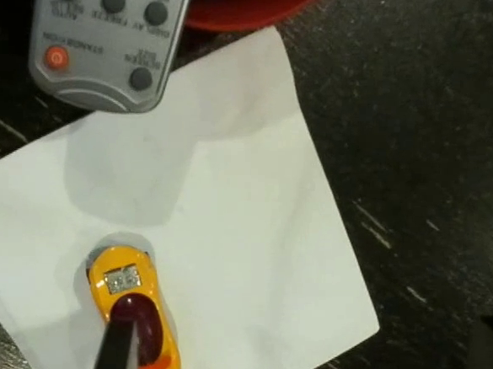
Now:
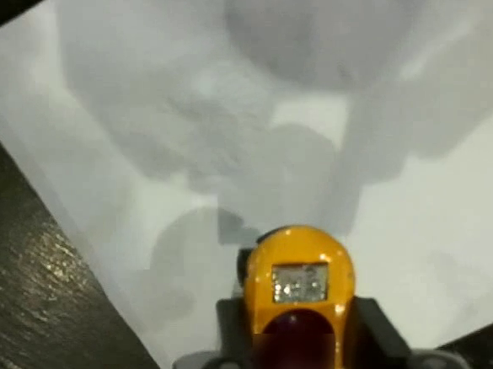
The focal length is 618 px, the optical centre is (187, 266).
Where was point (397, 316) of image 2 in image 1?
[230, 366]
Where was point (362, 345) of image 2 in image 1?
on the gripper
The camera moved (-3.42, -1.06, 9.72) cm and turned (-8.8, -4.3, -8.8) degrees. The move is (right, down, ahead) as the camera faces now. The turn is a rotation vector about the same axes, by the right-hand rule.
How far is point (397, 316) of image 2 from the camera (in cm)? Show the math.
Match in image 1: (230, 366)
Lens distortion: small
With the camera's turn undone = (230, 366) rotated by (8.8, 4.3, 8.8) degrees = (267, 280)
Parallax in x = 267 - 397 = -130 px
Pixels from centre = 267 - 187 = 80 px
Depth = (focal length * move right - pixels from centre * move ahead) / parallax = (618 * (-3.42) - 80 * 9.72) / (-130) = (-2113.56 - 777.6) / (-130) = -2891.16 / (-130) = 22.2 cm
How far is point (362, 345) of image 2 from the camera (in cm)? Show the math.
Match in image 1: it moves with the camera, so can't triangulate
Depth by eye ≈ 15.4 cm
